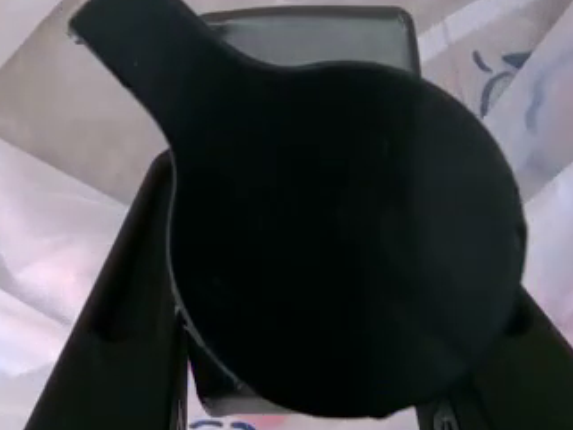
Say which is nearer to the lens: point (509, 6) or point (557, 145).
point (557, 145)
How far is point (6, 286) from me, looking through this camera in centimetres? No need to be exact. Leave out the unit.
20
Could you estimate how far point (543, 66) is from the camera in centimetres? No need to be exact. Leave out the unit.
19
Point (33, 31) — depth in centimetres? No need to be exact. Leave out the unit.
20
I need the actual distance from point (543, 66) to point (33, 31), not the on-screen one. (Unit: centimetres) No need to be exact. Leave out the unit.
17
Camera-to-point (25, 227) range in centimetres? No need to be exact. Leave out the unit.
20
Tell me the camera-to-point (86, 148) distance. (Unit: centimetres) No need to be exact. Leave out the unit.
20
